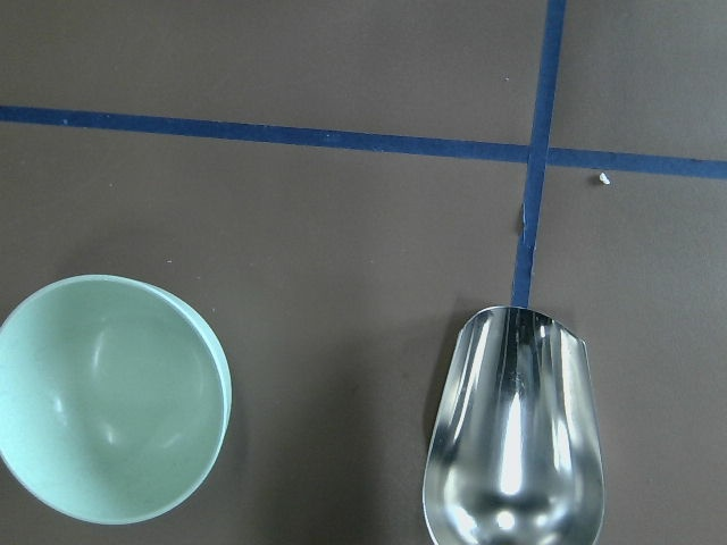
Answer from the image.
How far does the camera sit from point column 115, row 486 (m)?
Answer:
approximately 0.314 m
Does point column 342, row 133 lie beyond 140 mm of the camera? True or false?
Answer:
true
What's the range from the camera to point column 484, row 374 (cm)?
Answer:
approximately 29.8 cm
